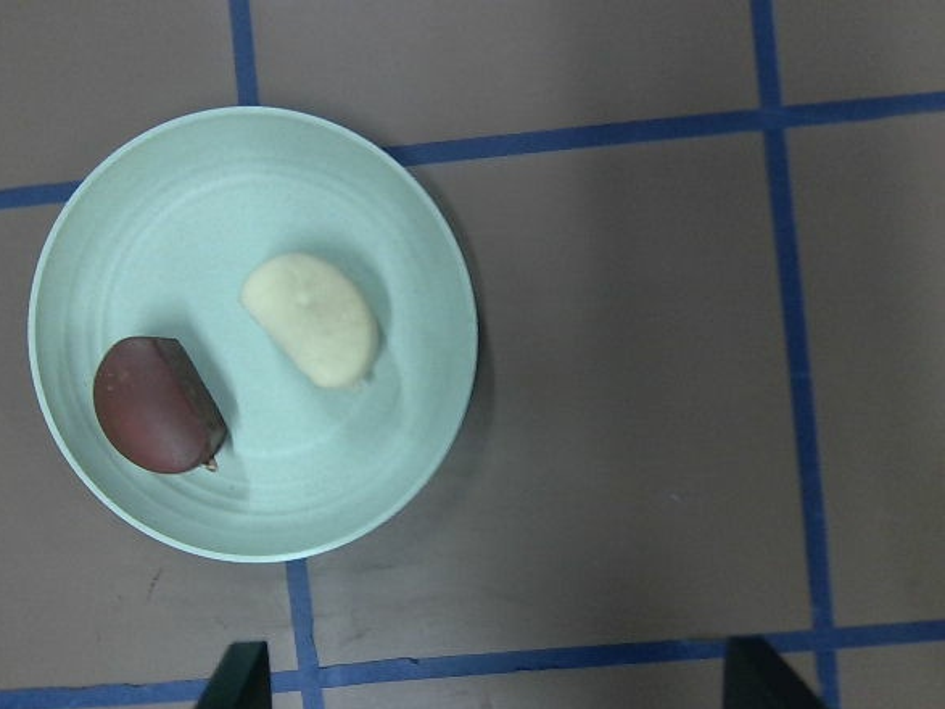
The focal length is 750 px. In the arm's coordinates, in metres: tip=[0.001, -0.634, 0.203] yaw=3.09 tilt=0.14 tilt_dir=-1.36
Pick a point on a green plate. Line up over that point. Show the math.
Green plate: pixel (216, 192)
Spot straight below the gripper: (480, 521)
Error right in the picture ≈ -0.118 m
Error up in the picture ≈ 0.154 m
Picture right, in the arm's axes = (cos(yaw), sin(yaw)) = (cos(3.09), sin(3.09)) = (-0.999, 0.052)
Picture up, in the arm's axes = (-sin(yaw), cos(yaw)) = (-0.052, -0.999)
Move = error right × picture right + error up × picture up = -0.118 × (-0.999, 0.052) + 0.154 × (-0.052, -0.999) = (0.110, -0.160) m
Target = tip + move = (0.001, -0.634) + (0.110, -0.160) = (0.111, -0.794) m
Length of the move = √(0.110² + (-0.160)²) = 0.194 m
Lined up before moving (within 0.02 m)? 0.194 ≥ 0.02, so no
